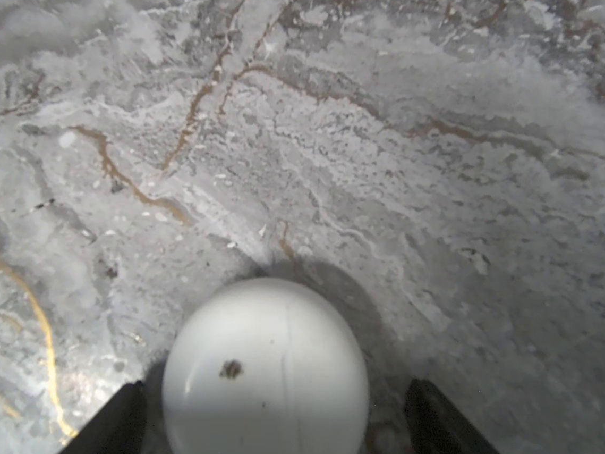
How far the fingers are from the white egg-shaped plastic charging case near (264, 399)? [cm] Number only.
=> 1.6
